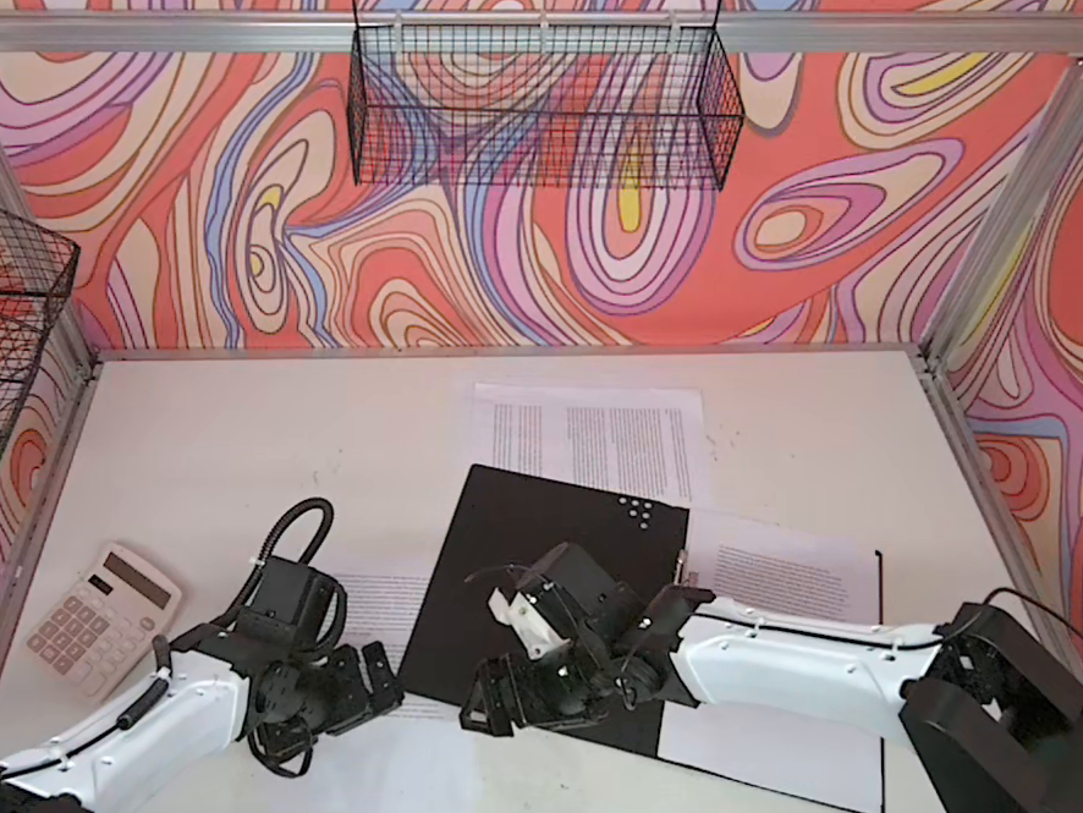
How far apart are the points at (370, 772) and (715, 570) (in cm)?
43.6
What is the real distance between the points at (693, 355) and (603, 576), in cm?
62.5
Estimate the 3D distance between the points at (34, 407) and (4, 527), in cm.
16.6
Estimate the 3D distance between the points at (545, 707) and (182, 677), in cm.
32.3
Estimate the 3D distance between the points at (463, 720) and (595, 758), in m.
0.146
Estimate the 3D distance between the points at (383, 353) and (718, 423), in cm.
47.3
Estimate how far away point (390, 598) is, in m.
1.002
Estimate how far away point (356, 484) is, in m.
1.095
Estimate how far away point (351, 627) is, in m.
0.968
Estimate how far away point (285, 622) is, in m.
0.709
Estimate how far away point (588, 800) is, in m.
0.859
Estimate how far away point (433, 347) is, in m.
1.277
